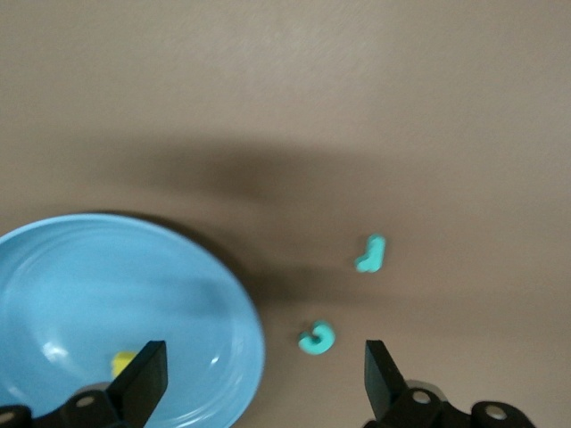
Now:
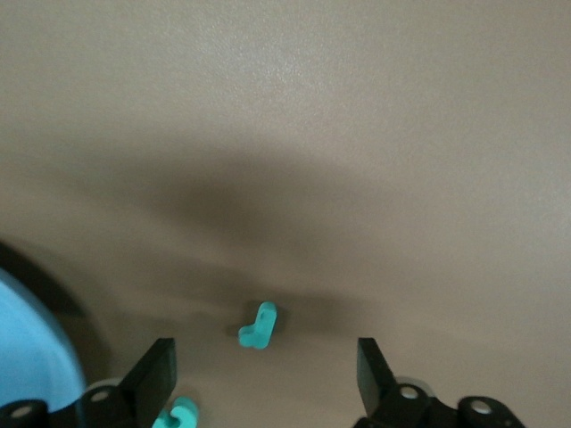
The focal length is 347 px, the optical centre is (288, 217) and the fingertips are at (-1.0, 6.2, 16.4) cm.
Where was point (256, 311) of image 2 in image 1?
[365, 243]
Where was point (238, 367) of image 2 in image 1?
[358, 290]
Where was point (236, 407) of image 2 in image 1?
[361, 322]
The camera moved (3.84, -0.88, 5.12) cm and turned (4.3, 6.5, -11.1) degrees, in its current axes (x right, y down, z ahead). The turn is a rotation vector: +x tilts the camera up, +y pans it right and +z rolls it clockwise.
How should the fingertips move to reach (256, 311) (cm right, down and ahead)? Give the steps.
In image 1: (365, 243)
Lens distortion: small
With the camera's turn undone = (365, 243) rotated by (-4.3, -6.5, 11.1) degrees = (316, 279)
Disparity in x = 316 - 256 = 60 px
Pixels from centre = 316 - 288 = 28 px
Depth = (focal length * move right - pixels from centre * move ahead) / disparity = (347 * 3.84 - 28 * 5.12) / 60 = (1332.48 - 143.36) / 60 = 1189.12 / 60 = 19.8 cm
Right of the camera = (x - centre x) * depth / focal length = (256 - 288) * 19.8 / 347 = -1.8 cm
Down from the camera = (y - centre y) * depth / focal length = (311 - 217) * 19.8 / 347 = 5.4 cm
From the fingertips = (right, down, depth) - fingertips = (-1.8, 5.4, 19.8) - (-1.0, 6.2, 16.4) = (-0.8, -0.8, 3.4) cm
Between the fingers? no
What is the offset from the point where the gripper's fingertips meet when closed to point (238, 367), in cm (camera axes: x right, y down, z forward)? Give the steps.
In image 1: (358, 290)
Lens distortion: small
With the camera's turn undone = (358, 290) rotated by (-4.3, -6.5, 11.1) degrees = (301, 325)
Disparity in x = 301 - 238 = 63 px
Pixels from centre = 301 - 288 = 13 px
Depth = (focal length * move right - pixels from centre * move ahead) / disparity = (347 * 3.84 - 13 * 5.12) / 63 = (1332.48 - 66.56) / 63 = 1265.92 / 63 = 20.1 cm
Right of the camera = (x - centre x) * depth / focal length = (238 - 288) * 20.1 / 347 = -2.9 cm
Down from the camera = (y - centre y) * depth / focal length = (367 - 217) * 20.1 / 347 = 8.7 cm
From the fingertips = (right, down, depth) - fingertips = (-2.9, 8.7, 20.1) - (-1.0, 6.2, 16.4) = (-1.9, 2.5, 3.7) cm
Between the fingers? no
